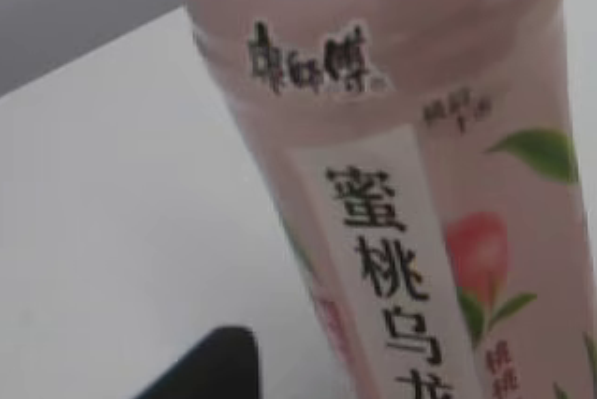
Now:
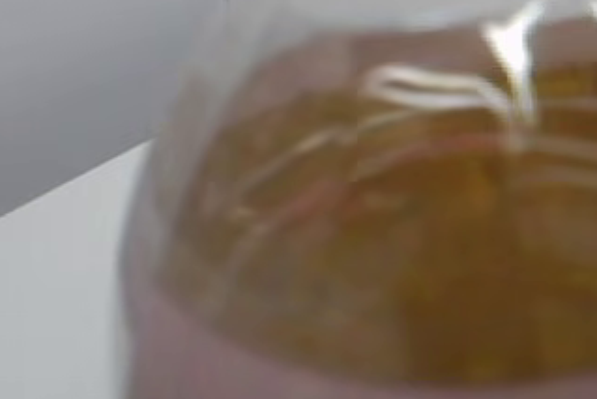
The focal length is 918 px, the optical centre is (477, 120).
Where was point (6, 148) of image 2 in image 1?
out of view
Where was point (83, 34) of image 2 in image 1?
out of view
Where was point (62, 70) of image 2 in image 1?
out of view
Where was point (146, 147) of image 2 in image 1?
out of view
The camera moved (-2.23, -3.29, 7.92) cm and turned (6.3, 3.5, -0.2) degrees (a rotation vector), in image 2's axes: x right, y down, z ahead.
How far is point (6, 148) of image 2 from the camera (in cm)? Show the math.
In image 1: out of view, so can't triangulate
Estimated depth ≈ 52.4 cm
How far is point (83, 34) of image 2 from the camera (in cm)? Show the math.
In image 1: out of view, so can't triangulate
Estimated depth ≈ 54.2 cm
